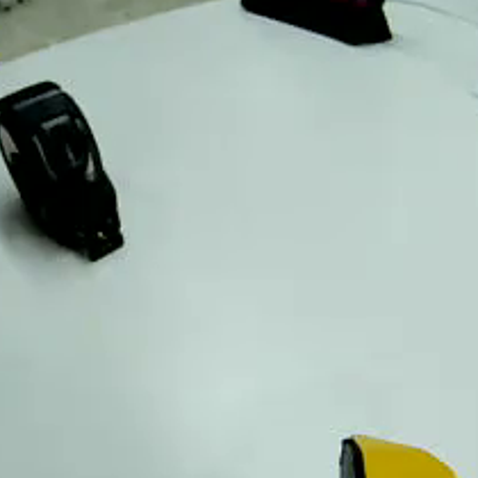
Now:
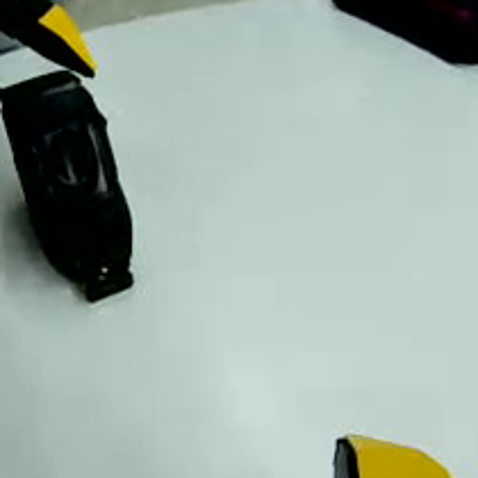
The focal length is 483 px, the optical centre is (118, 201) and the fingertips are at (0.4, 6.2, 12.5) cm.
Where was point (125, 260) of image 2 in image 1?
[116, 226]
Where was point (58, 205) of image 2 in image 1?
[58, 187]
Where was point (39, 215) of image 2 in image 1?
[37, 201]
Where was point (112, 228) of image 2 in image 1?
[103, 201]
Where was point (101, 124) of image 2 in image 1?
[82, 119]
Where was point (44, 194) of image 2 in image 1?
[45, 179]
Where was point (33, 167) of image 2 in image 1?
[33, 154]
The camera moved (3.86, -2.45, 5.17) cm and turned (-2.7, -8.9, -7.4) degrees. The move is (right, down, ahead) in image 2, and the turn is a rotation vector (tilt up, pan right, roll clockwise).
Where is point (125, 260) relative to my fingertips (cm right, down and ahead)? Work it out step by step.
In image 1: (116, 226)
Lens distortion: small
With the camera's turn undone = (116, 226) rotated by (2.7, 8.9, 7.4) degrees = (190, 208)
Disparity in x = 190 - 125 = 65 px
Pixels from centre = 190 - 118 = 72 px
Depth = (focal length * move right - pixels from centre * move ahead) / disparity = (483 * 3.86 - 72 * 5.17) / 65 = (1864.38 - 372.24) / 65 = 1492.14 / 65 = 23.0 cm
Right of the camera = (x - centre x) * depth / focal length = (125 - 118) * 23.0 / 483 = 0.3 cm
Down from the camera = (y - centre y) * depth / focal length = (260 - 201) * 23.0 / 483 = 2.8 cm
From the fingertips = (right, down, depth) - fingertips = (0.3, 2.8, 23.0) - (0.4, 6.2, 12.5) = (-0.1, -3.4, 10.5) cm
Between the fingers? no
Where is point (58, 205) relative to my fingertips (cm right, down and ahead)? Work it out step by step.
In image 1: (58, 187)
Lens distortion: small
With the camera's turn undone = (58, 187) rotated by (2.7, 8.9, 7.4) degrees = (137, 162)
Disparity in x = 137 - 58 = 79 px
Pixels from centre = 137 - 118 = 19 px
Depth = (focal length * move right - pixels from centre * move ahead) / disparity = (483 * 3.86 - 19 * 5.17) / 79 = (1864.38 - 98.23) / 79 = 1766.15 / 79 = 22.4 cm
Right of the camera = (x - centre x) * depth / focal length = (58 - 118) * 22.4 / 483 = -2.8 cm
Down from the camera = (y - centre y) * depth / focal length = (205 - 201) * 22.4 / 483 = 0.2 cm
From the fingertips = (right, down, depth) - fingertips = (-2.8, 0.2, 22.4) - (0.4, 6.2, 12.5) = (-3.2, -6.0, 9.9) cm
Between the fingers? no
